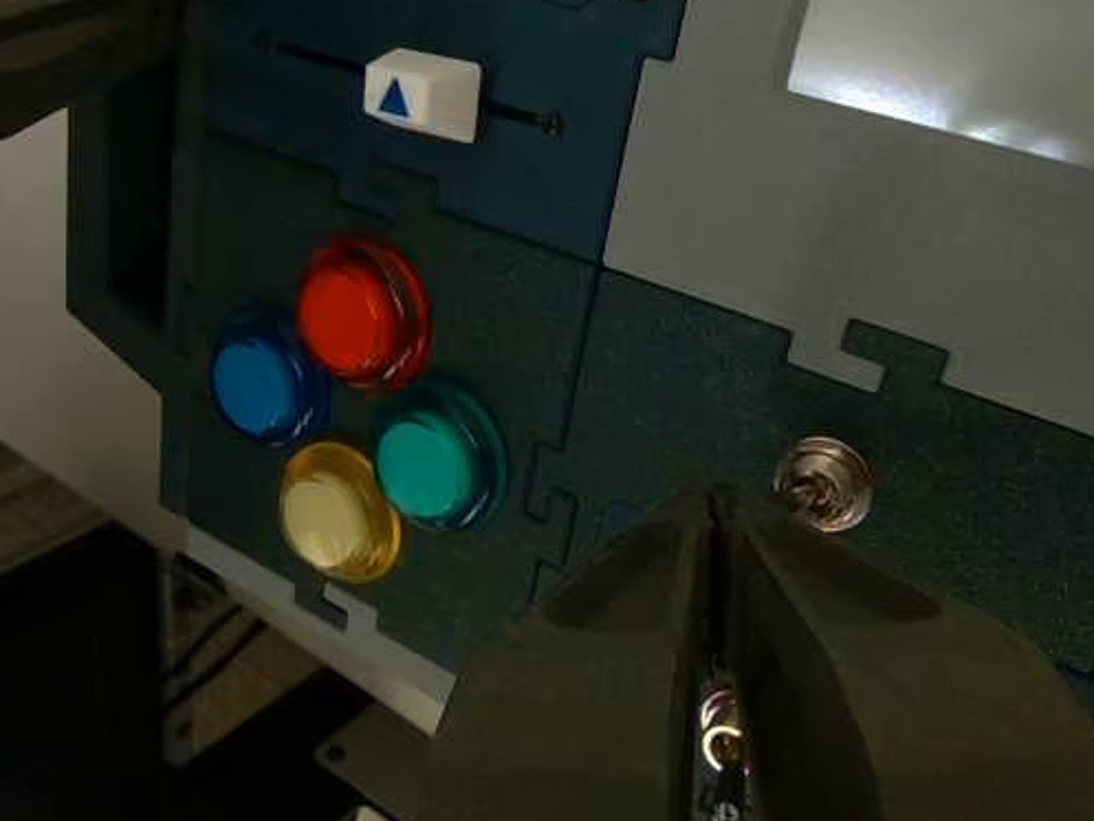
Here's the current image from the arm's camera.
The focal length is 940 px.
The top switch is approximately 0.020 m in width.
